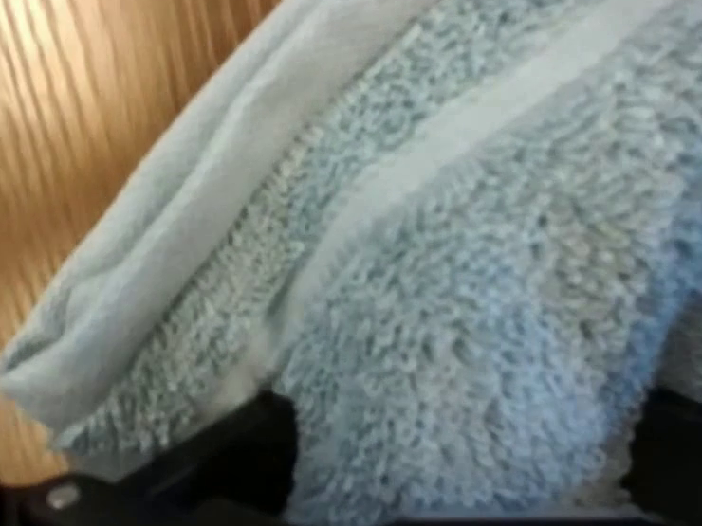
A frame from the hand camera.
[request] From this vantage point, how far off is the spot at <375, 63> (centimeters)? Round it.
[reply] ~12 centimeters.
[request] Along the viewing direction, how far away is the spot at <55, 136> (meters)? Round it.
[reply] ~0.13 meters.
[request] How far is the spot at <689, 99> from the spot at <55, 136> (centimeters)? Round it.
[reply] ~11 centimeters.
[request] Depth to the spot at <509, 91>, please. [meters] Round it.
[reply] ~0.11 meters.
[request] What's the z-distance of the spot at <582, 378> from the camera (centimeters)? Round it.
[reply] ~12 centimeters.
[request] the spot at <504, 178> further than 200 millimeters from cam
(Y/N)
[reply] N.
